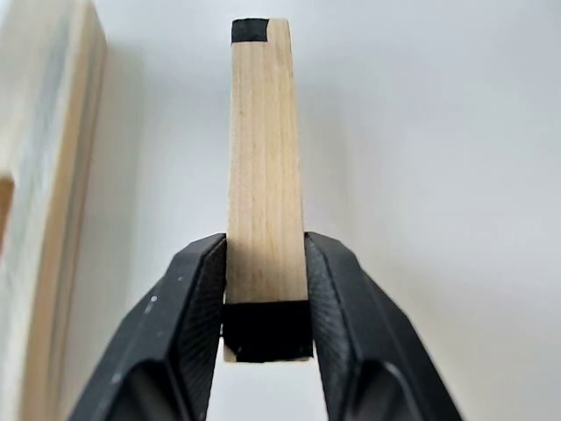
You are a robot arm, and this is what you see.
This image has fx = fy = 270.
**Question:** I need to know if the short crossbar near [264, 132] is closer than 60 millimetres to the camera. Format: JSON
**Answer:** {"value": false}

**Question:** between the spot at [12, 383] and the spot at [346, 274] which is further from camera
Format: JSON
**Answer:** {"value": "spot at [12, 383]"}

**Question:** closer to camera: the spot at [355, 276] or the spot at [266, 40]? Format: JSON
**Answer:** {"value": "spot at [355, 276]"}

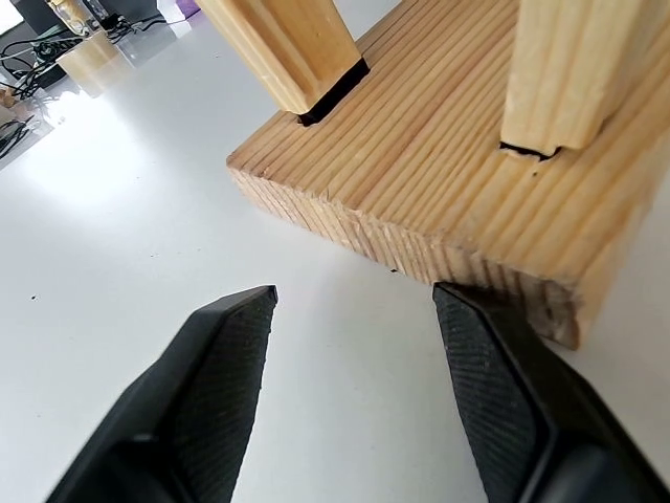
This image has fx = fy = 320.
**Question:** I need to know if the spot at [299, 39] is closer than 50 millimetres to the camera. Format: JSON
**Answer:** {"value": false}

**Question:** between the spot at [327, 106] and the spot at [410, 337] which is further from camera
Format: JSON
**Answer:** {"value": "spot at [327, 106]"}

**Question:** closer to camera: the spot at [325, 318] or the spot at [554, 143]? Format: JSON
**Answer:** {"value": "spot at [554, 143]"}

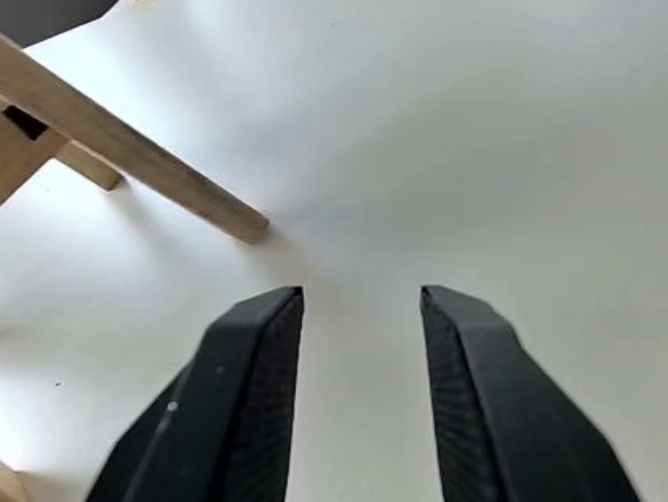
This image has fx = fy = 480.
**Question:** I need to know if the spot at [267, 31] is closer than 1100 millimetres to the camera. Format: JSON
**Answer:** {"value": true}

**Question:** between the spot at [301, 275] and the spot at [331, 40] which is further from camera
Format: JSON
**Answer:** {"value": "spot at [331, 40]"}

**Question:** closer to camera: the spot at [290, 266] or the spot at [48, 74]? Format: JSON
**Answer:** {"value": "spot at [48, 74]"}

